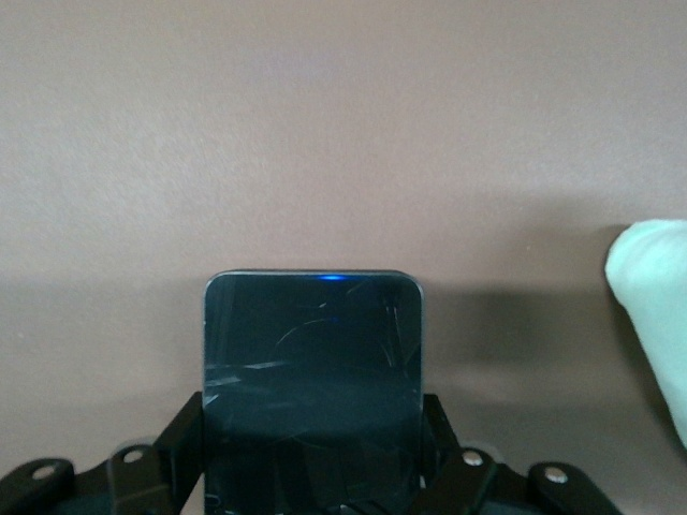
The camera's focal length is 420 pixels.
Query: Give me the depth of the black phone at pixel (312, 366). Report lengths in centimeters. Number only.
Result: 13.2
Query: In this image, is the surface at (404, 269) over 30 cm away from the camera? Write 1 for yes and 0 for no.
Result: 0
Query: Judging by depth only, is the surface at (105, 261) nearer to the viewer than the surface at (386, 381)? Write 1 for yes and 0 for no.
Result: 0
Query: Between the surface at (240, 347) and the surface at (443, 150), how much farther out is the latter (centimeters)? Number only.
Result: 3.5
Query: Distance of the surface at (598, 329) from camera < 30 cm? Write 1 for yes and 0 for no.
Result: 1
